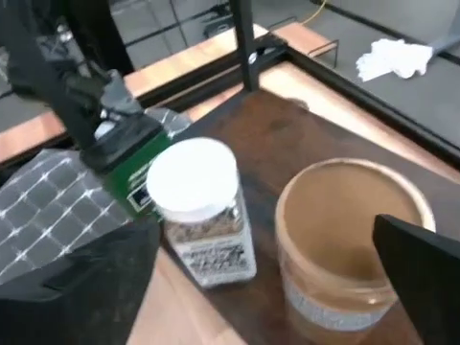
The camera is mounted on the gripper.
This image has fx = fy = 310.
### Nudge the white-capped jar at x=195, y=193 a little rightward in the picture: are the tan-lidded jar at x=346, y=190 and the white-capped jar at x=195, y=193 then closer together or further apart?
Closer together.

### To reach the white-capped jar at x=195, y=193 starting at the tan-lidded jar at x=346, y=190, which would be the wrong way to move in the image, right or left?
Right.

